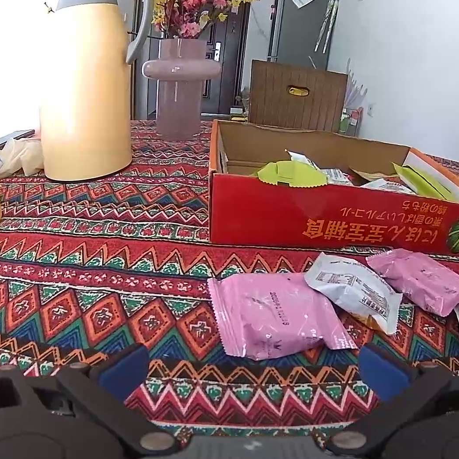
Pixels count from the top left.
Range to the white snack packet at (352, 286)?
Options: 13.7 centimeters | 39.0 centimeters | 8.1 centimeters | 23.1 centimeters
23.1 centimeters

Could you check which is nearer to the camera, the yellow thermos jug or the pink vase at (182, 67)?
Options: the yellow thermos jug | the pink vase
the yellow thermos jug

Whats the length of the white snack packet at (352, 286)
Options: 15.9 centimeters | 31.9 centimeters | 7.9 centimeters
7.9 centimeters

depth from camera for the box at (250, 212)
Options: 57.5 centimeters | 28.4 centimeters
28.4 centimeters

